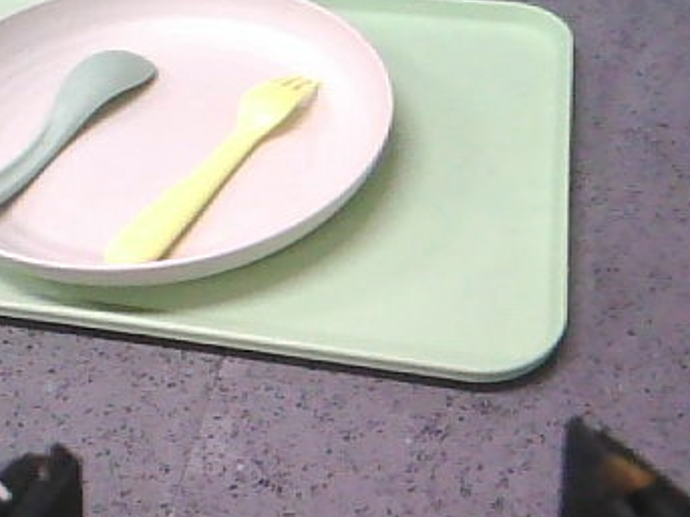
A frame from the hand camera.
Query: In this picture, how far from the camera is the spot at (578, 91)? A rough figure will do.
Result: roughly 51 cm
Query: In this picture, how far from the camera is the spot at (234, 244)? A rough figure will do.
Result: roughly 42 cm
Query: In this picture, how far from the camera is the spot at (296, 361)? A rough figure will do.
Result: roughly 38 cm
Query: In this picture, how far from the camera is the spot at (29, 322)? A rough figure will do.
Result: roughly 40 cm
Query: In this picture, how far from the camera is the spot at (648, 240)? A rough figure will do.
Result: roughly 43 cm
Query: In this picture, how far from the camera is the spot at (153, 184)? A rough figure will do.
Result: roughly 45 cm
